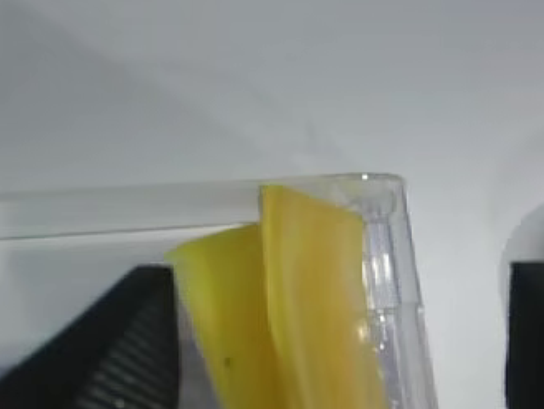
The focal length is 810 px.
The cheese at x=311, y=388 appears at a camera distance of 7 inches.
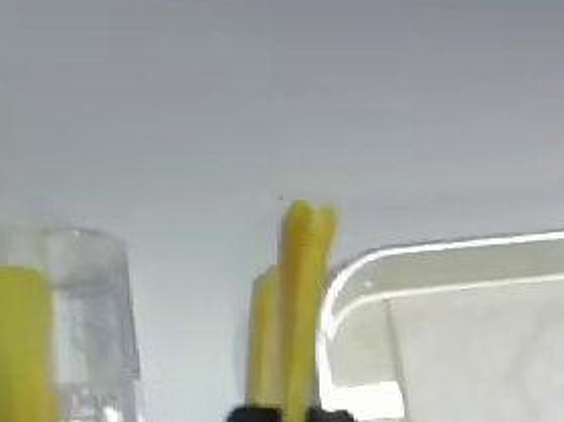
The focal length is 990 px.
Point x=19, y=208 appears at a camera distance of 12 inches.
